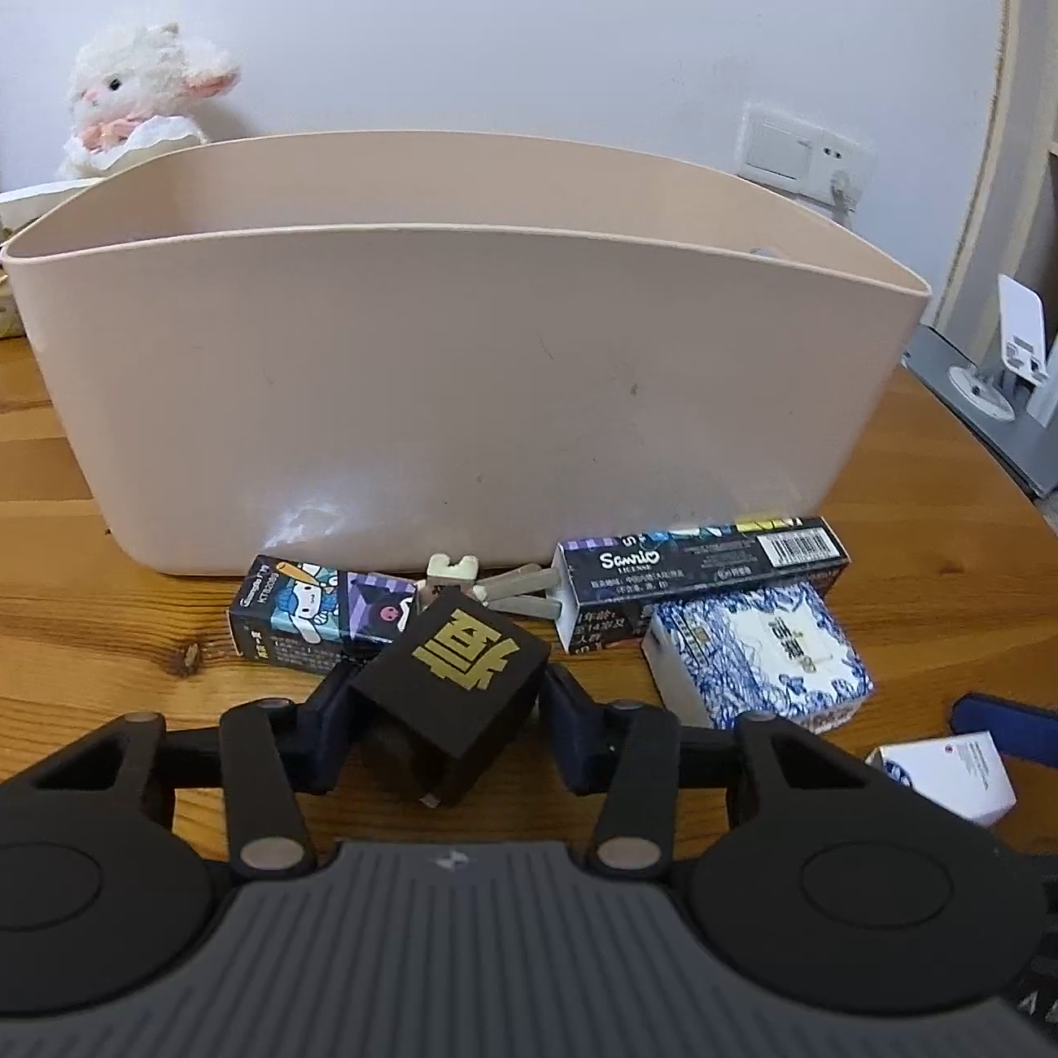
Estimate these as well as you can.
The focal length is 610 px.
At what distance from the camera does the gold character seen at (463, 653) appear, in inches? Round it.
5 in

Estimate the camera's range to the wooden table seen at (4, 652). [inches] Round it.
7 in

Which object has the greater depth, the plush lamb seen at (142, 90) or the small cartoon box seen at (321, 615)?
the plush lamb

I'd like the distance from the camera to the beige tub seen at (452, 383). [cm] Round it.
14 cm

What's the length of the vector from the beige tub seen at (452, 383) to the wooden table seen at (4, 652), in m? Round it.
0.17 m

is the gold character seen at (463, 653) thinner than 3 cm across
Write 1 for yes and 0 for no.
1

